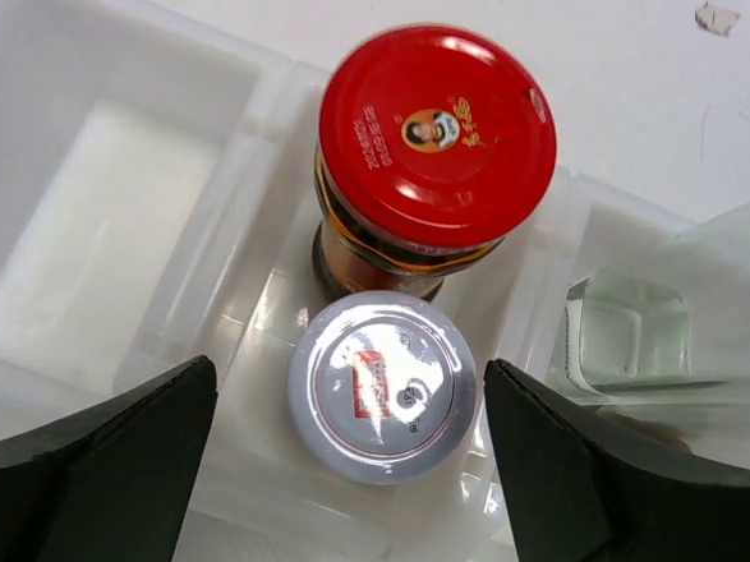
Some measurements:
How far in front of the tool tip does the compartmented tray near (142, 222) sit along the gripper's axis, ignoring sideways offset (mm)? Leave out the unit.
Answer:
114
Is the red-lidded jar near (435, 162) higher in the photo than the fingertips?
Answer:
yes
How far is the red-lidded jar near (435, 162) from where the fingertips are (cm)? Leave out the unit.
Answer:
6.3
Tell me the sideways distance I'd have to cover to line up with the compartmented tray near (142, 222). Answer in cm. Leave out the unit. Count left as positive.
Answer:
+11.1
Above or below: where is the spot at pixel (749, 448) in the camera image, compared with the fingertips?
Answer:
below
